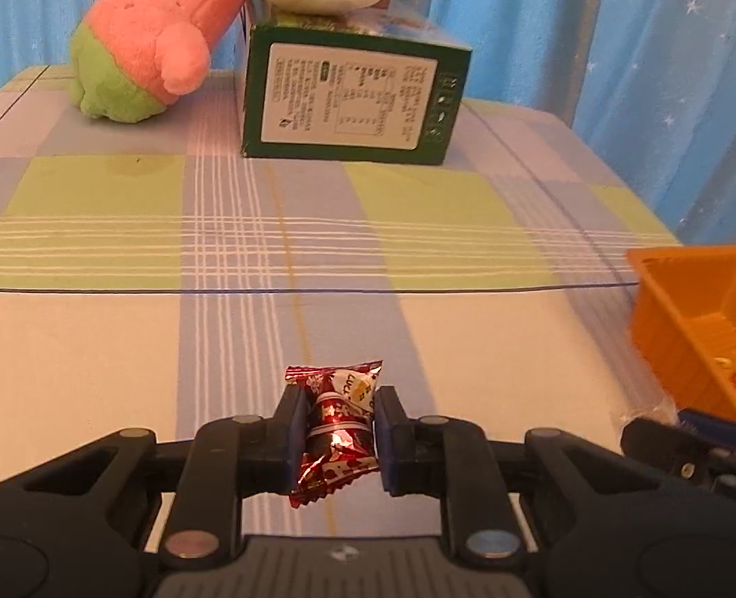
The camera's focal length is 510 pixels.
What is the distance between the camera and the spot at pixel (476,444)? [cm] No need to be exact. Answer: It's roughly 9 cm from the lens.
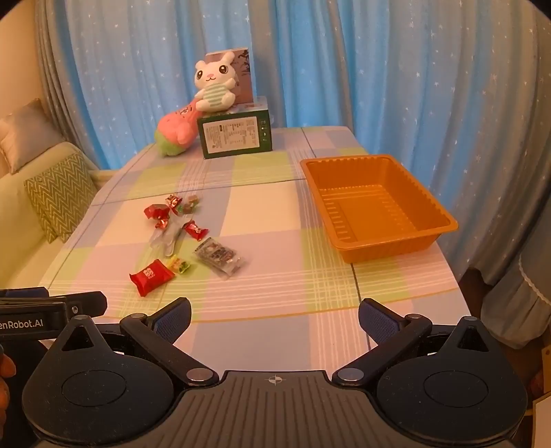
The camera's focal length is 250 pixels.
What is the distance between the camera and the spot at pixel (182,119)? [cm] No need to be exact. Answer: It's roughly 74 cm from the lens.
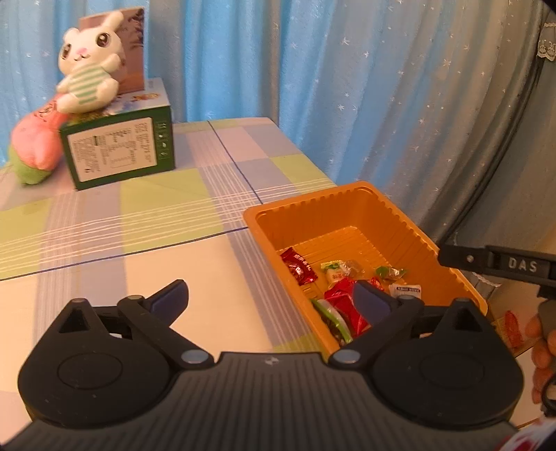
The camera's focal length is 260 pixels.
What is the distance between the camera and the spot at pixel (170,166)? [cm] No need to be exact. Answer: It's roughly 45 cm from the lens.
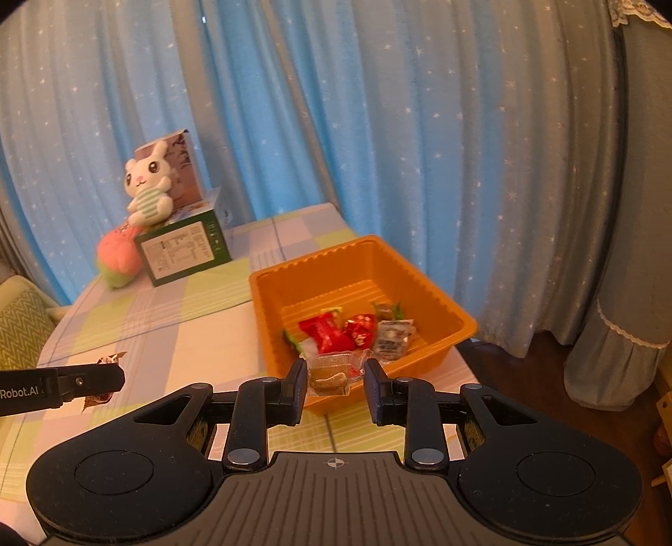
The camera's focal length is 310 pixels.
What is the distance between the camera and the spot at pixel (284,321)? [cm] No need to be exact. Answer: It's roughly 47 cm from the lens.
